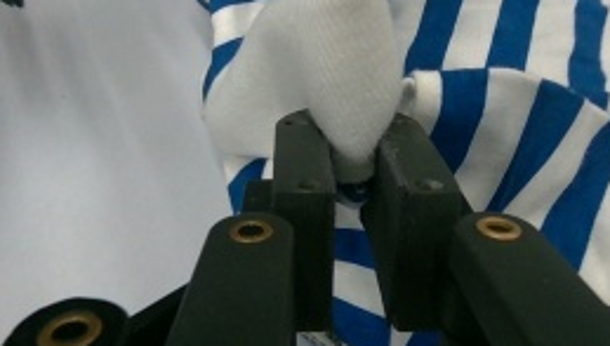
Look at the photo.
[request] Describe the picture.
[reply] A black gripper pinches a white part of a blue-and-white striped fabric item lying on a pale surface.
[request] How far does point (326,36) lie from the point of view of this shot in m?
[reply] Roughly 0.092 m.
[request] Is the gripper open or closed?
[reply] Partly closed, pinching white fabric
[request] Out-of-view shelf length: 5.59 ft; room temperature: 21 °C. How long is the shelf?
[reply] 5.59 ft
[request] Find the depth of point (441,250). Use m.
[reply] Roughly 0.081 m.
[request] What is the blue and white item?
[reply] It is a piece of striped cloth, possibly a garment.
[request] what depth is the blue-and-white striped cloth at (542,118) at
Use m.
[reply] Roughly 0.096 m.
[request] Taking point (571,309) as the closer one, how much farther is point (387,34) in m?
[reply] Roughly 0.035 m.
